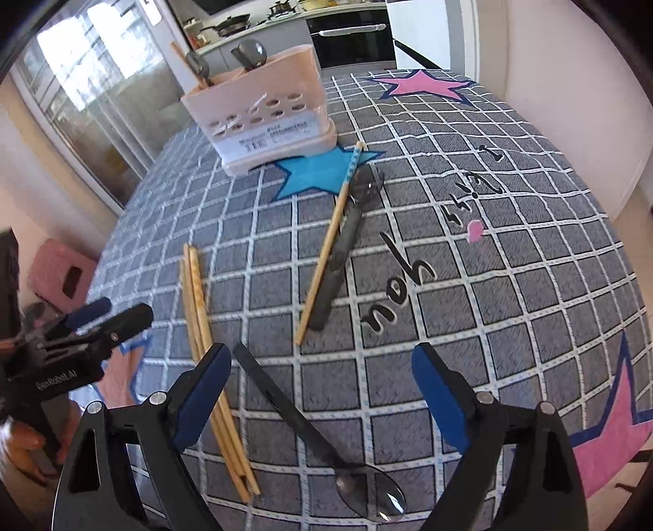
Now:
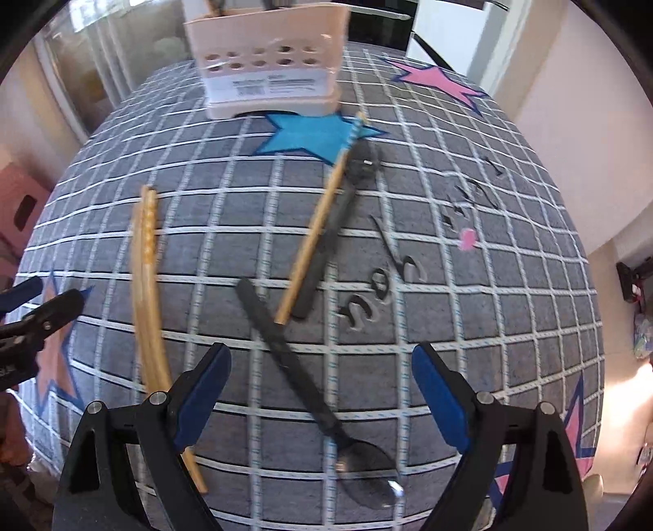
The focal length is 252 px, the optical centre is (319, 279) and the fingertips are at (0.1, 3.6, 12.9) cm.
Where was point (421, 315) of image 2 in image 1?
[439, 310]
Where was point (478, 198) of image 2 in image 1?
[480, 188]
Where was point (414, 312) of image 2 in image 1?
[431, 308]
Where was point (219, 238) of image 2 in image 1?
[256, 278]
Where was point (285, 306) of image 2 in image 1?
[303, 324]
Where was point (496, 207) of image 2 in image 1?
[498, 191]
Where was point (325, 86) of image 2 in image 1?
[317, 125]
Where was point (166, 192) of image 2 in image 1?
[205, 247]
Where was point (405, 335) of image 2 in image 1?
[424, 330]
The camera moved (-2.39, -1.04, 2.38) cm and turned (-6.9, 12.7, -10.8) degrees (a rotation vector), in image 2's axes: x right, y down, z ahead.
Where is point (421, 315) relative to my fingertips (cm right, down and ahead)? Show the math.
Match in image 1: (439, 310)
Lens distortion: small
Corrected for the turn = (439, 310) rotated by (6.9, -12.7, 10.8) degrees = (371, 294)
Disparity in x = 371 - 421 = -50 px
Pixels from centre = 371 - 319 = 52 px
Depth = (focal length * move right - pixels from centre * move ahead) / disparity = (252 * (-2.39) - 52 * 2.38) / (-50) = (-602.28 - 123.76) / (-50) = -726.04 / (-50) = 14.5 cm
Right of the camera ≈ 6.3 cm
Down from the camera ≈ 2.3 cm
Offset = (right, down, depth) - fingertips = (6.3, 2.3, 14.5) - (0.1, 3.6, 12.9) = (6.2, -1.3, 1.6) cm
Would the fingertips close on that exact spot? no
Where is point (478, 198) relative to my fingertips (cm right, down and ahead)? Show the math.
Match in image 1: (480, 188)
Lens distortion: too large to triangulate
Depth ≈ 19.6 cm
Right of the camera ≈ 15.2 cm
Down from the camera ≈ -7.7 cm
Offset = (right, down, depth) - fingertips = (15.2, -7.7, 19.6) - (0.1, 3.6, 12.9) = (15.1, -11.3, 6.7) cm
Would the fingertips close on that exact spot? no
